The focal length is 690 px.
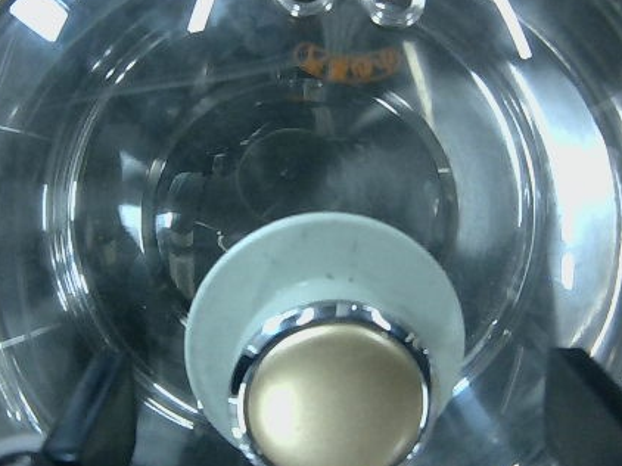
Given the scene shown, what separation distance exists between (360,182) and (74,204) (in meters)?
0.120

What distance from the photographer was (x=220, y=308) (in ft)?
0.526

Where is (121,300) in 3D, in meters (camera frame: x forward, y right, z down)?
(0.290, -0.080, 0.028)

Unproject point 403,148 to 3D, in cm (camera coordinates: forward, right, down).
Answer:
(29.3, 3.9, -3.6)

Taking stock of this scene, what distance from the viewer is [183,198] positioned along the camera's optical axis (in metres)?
0.297

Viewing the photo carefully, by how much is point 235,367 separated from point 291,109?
160 millimetres

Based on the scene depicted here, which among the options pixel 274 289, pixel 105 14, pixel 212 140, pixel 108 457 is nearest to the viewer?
pixel 108 457

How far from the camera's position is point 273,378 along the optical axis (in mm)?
141

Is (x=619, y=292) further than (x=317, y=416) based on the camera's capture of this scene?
Yes

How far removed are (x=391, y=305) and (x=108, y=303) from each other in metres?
0.169

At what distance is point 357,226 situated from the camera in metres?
0.158

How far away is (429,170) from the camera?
0.970ft

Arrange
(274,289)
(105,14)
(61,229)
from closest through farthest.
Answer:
1. (274,289)
2. (105,14)
3. (61,229)

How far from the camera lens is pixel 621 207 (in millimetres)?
222

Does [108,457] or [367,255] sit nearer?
[108,457]

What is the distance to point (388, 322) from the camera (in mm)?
141

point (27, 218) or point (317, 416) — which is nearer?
point (317, 416)

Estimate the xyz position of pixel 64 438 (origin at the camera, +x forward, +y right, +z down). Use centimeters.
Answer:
(11.1, -4.0, 3.3)

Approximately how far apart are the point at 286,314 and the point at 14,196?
12.0cm

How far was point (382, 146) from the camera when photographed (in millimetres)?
294

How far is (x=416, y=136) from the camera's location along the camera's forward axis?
28.7 cm

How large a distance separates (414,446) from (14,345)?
14.0cm

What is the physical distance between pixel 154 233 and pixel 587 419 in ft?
0.685
